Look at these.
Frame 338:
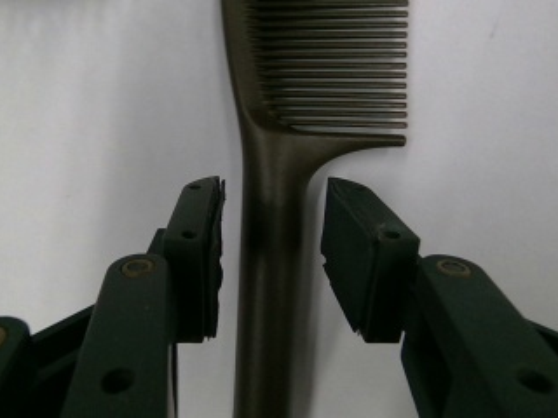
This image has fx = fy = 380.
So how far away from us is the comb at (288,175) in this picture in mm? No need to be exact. ~98mm
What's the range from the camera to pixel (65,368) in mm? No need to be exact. ~58mm
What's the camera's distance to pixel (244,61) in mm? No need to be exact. ~97mm
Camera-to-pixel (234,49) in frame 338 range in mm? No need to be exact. ~98mm
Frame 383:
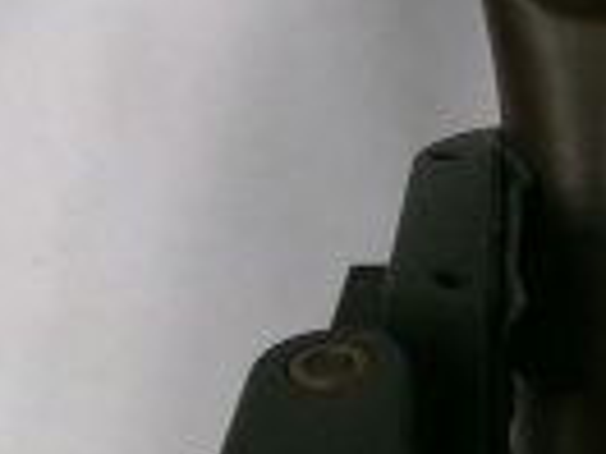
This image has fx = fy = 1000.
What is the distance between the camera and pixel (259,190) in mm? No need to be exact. ~153mm
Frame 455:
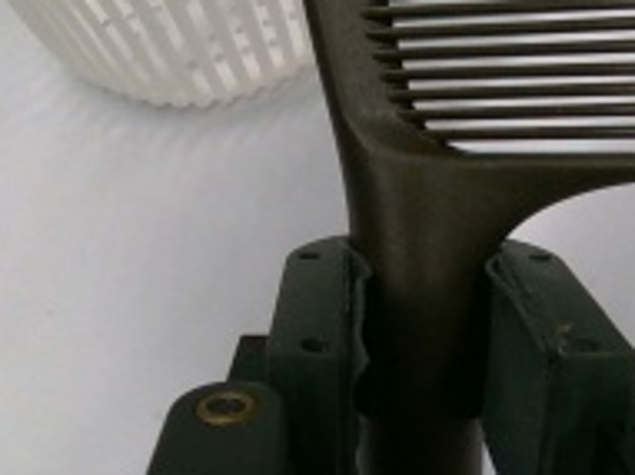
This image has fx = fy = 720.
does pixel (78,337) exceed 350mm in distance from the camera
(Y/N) N
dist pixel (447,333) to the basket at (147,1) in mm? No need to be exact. ~118mm
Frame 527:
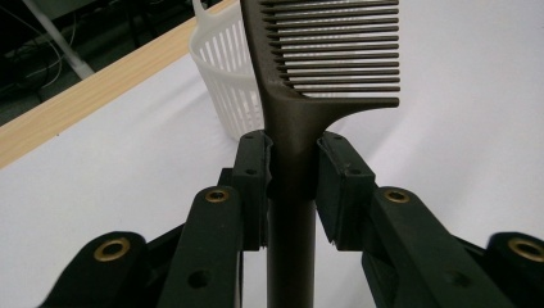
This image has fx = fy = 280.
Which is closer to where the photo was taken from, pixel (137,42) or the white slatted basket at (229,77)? the white slatted basket at (229,77)
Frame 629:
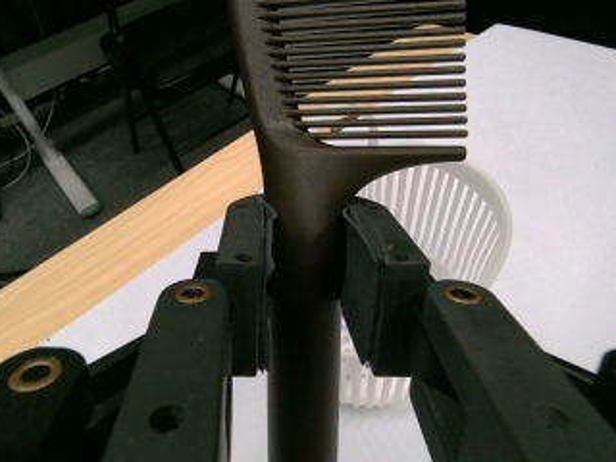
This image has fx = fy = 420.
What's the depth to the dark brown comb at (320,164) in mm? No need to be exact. ~96mm
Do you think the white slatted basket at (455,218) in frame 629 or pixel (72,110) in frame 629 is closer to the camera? the white slatted basket at (455,218) in frame 629
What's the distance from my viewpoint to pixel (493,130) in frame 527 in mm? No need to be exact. ~235mm
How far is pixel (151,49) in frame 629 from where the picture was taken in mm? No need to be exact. ~1061mm
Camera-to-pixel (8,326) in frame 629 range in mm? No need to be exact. ~323mm
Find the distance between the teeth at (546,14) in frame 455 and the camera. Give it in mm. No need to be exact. ~94mm
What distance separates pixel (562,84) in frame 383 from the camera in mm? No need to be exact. ~93mm
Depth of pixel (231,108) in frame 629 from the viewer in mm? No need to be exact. ~1623mm
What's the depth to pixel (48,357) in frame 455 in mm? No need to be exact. ~188mm
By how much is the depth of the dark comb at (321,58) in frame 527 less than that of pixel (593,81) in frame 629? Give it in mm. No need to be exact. 338mm
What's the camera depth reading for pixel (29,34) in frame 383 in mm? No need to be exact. ~167mm
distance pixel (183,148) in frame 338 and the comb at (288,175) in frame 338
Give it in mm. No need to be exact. ~40mm
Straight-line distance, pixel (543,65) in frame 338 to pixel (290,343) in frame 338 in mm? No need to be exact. ~99mm
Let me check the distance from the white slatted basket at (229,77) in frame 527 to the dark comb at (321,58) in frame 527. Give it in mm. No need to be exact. ~86mm
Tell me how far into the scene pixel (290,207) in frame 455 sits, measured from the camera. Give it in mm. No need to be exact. ~195mm
